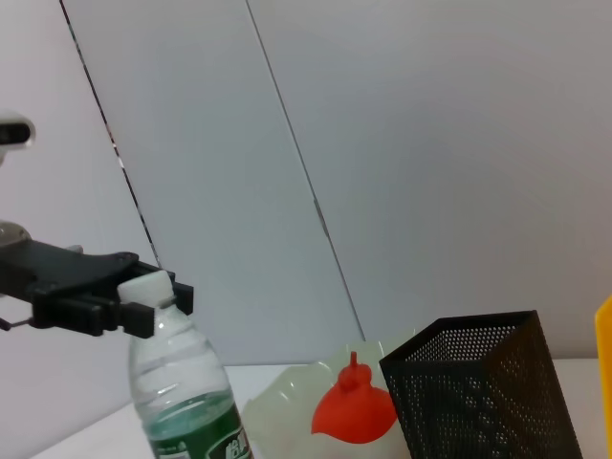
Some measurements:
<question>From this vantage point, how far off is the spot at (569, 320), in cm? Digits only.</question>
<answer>53.2</answer>
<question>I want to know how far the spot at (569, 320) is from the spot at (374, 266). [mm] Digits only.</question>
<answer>218</answer>
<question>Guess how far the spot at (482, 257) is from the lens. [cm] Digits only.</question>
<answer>57.4</answer>
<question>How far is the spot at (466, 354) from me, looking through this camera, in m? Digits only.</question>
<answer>0.388</answer>
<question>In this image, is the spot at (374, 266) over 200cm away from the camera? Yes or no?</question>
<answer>No.</answer>
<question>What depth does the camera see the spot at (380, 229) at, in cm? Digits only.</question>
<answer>65.0</answer>
